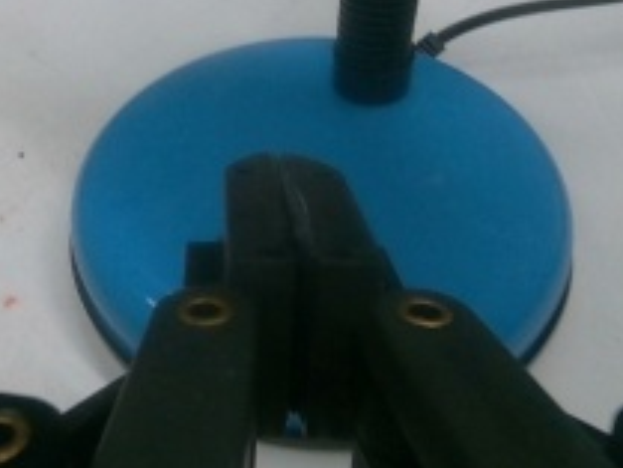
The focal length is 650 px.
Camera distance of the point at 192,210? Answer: About 0.169 meters.
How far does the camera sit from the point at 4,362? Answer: About 0.165 meters.
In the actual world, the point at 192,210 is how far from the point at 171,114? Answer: About 0.041 meters.
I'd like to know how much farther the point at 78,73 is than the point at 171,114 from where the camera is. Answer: About 0.056 meters.
